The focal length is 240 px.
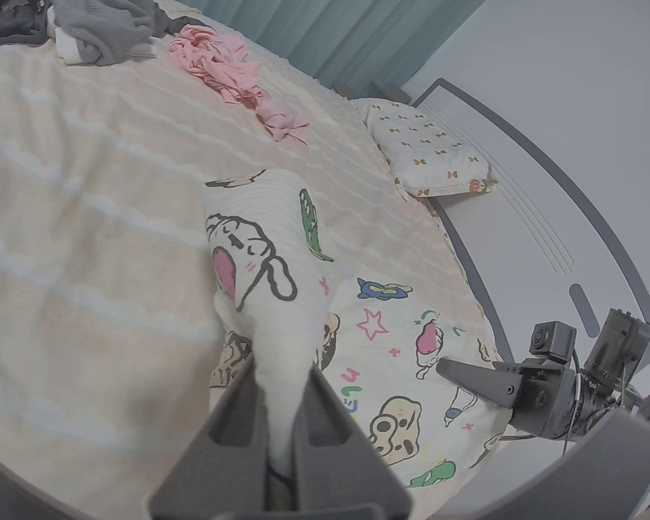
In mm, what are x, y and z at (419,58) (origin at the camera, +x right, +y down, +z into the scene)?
(676, -1258, 1237)

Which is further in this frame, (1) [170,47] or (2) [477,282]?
(2) [477,282]

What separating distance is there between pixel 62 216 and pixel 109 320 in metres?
0.087

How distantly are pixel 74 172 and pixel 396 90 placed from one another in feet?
5.484

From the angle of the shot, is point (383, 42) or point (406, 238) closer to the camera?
point (406, 238)

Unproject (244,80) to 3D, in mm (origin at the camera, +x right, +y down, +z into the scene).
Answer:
(-131, -313, 339)

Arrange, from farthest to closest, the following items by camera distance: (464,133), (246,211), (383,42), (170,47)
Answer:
1. (383,42)
2. (464,133)
3. (170,47)
4. (246,211)

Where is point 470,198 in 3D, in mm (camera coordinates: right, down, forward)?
(561, -216, 862)

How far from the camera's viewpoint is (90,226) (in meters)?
0.124

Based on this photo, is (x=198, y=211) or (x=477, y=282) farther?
(x=477, y=282)

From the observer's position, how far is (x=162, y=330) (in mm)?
137

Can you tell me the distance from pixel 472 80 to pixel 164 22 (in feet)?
4.358

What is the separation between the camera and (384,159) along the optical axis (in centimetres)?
79.7

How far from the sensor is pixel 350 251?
1.119 feet

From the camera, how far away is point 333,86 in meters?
1.376

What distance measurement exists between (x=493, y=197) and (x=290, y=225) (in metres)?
0.954

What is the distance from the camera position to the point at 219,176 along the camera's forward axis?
0.239 m

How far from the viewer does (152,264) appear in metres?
0.151

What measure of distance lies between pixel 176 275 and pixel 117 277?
1.69 inches

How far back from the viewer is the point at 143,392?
0.111 meters

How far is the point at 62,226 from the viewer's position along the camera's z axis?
0.352 feet

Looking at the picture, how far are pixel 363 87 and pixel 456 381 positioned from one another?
177.1cm

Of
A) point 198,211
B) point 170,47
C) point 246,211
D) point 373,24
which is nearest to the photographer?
point 246,211
